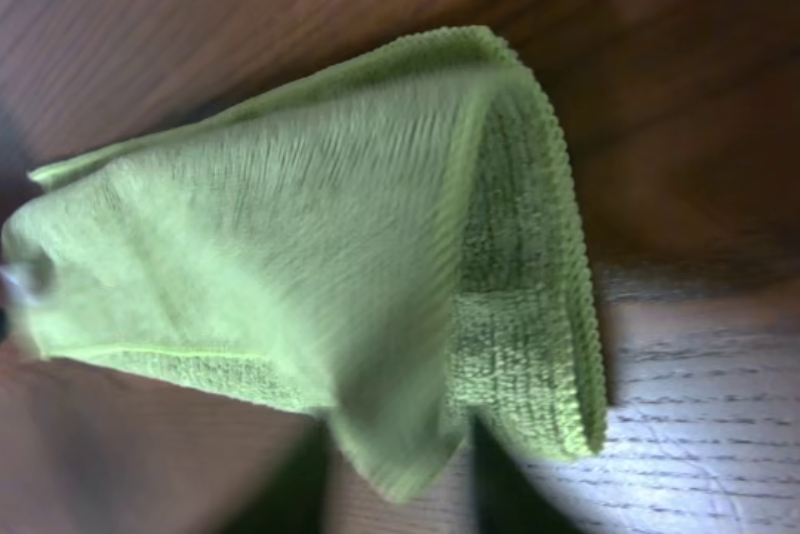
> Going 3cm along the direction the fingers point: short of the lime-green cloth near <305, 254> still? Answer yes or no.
yes
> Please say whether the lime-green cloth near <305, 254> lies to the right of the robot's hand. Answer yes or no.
no
